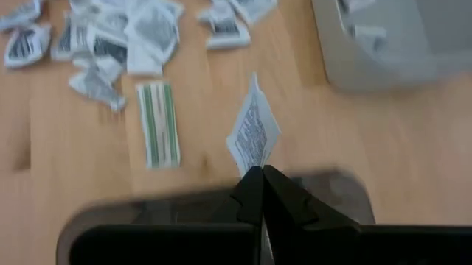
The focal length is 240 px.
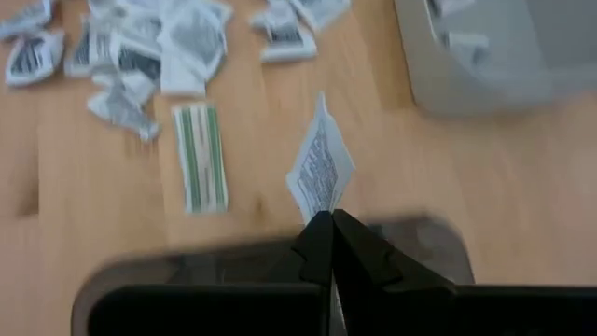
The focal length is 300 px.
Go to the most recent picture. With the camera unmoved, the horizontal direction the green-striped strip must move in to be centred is right.
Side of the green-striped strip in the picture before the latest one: left.
